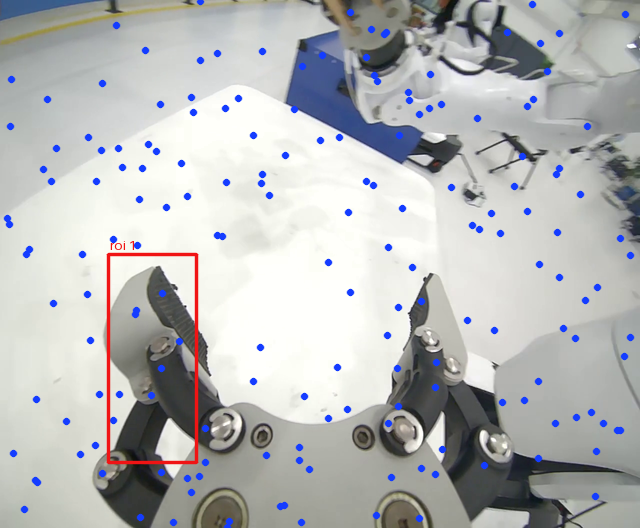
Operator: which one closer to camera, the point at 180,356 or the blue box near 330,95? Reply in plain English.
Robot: Of the point at 180,356 and the blue box near 330,95, the one in front from the camera's view is the point at 180,356.
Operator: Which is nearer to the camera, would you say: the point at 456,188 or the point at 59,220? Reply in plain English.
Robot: Out of the point at 456,188 and the point at 59,220, closest to the camera is the point at 59,220.
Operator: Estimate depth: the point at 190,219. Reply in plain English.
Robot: The picture puts the point at 190,219 at a depth of 33.4 cm.
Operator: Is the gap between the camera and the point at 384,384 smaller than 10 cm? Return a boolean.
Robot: false
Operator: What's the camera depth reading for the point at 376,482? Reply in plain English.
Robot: The point at 376,482 has a depth from the camera of 5.0 cm.
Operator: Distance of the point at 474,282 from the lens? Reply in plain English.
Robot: Seen from the camera, the point at 474,282 lies at a depth of 168.3 cm.
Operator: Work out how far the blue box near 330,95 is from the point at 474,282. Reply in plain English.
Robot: The actual distance between the blue box near 330,95 and the point at 474,282 is close to 162.8 cm.
